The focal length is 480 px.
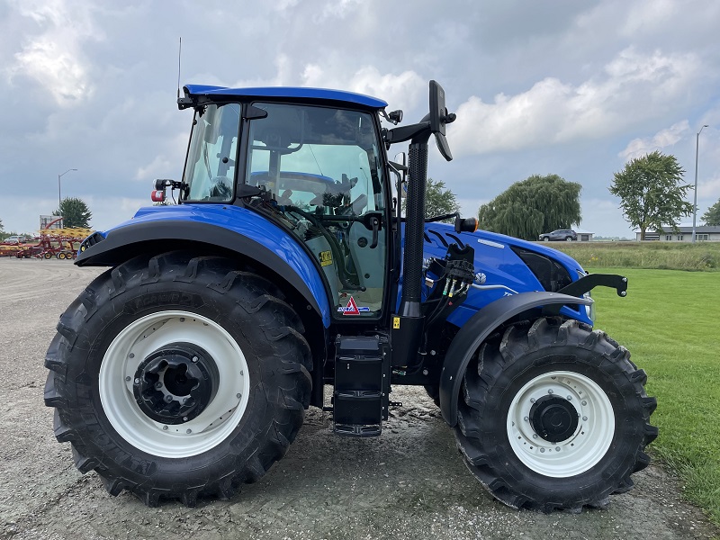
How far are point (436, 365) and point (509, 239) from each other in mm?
1082

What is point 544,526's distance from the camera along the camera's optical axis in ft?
8.50

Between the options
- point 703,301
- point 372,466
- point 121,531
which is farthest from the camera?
point 703,301

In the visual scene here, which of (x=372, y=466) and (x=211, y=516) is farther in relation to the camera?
(x=372, y=466)

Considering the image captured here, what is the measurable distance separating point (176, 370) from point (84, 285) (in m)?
14.3

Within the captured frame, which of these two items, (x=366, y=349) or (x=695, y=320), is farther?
(x=695, y=320)

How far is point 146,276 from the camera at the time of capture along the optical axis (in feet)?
8.64

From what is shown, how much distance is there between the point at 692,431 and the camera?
3863 millimetres

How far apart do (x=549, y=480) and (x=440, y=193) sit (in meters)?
13.2

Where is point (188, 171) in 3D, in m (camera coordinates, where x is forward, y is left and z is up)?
(3.31, 1.17, 0.67)

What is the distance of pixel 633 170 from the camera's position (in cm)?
4512

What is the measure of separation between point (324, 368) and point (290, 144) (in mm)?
1441

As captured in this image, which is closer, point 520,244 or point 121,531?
point 121,531

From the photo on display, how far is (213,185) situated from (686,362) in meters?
6.00

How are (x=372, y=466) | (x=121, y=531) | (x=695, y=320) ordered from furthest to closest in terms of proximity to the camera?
(x=695, y=320), (x=372, y=466), (x=121, y=531)

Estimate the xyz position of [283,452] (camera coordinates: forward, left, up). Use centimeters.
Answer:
(273, 43, -103)

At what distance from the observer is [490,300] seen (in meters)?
3.34

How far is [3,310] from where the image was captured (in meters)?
10.2

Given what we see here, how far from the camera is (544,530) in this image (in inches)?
101

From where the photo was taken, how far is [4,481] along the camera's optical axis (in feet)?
9.76

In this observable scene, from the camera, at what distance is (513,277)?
3.39 meters

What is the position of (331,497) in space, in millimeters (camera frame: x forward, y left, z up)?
(2840, 167, -1335)

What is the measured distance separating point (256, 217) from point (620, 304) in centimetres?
1067
